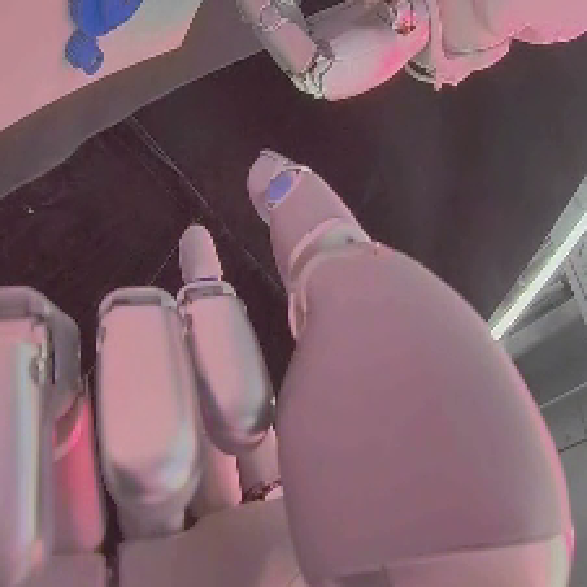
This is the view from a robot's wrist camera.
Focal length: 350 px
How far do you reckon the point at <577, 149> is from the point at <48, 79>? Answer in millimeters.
1260 mm

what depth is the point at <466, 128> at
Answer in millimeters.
869 mm

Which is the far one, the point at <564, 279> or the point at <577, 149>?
the point at <564, 279>

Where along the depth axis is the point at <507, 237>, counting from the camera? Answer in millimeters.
1022 mm

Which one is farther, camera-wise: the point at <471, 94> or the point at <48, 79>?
the point at <471, 94>

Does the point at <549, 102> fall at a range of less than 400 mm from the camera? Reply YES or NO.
NO

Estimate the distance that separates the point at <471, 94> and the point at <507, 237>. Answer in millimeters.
415 mm

